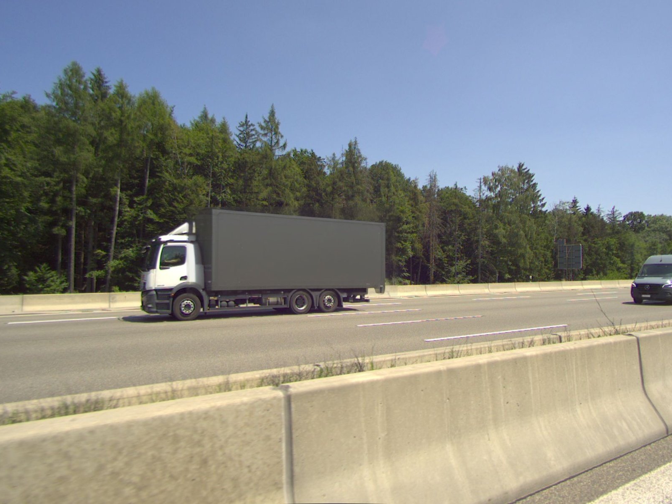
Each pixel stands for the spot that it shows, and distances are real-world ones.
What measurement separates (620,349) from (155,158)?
165 feet

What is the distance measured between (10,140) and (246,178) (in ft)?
82.5

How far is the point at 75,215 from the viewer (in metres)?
49.1

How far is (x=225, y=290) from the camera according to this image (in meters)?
15.8

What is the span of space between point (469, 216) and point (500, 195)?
356 inches

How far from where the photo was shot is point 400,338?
10090 mm

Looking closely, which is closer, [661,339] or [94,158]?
[661,339]

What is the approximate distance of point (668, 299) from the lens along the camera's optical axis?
70.8 ft

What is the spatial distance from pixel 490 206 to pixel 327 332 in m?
66.3

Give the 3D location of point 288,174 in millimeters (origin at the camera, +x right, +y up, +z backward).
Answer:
(-6181, 9691, -53671)

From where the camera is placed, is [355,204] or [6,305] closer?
[6,305]

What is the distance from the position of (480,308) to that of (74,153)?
4140cm

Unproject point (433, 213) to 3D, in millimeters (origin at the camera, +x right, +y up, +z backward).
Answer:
(16216, 6110, -68816)

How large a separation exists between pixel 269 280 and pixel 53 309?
10672 mm

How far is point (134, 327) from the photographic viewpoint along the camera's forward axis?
40.5ft

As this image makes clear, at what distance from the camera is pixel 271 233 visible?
16.8 m

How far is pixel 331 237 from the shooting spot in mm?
18286

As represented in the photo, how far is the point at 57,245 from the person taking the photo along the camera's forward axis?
49839 millimetres

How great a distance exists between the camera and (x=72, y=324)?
13.2 metres

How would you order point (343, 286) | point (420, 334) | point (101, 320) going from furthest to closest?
1. point (343, 286)
2. point (101, 320)
3. point (420, 334)

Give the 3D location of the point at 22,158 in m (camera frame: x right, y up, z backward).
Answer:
(-31.77, 9.13, -42.04)

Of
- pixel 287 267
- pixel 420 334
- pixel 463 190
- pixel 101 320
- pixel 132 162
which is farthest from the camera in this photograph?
pixel 463 190

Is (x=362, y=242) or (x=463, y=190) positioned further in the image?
(x=463, y=190)
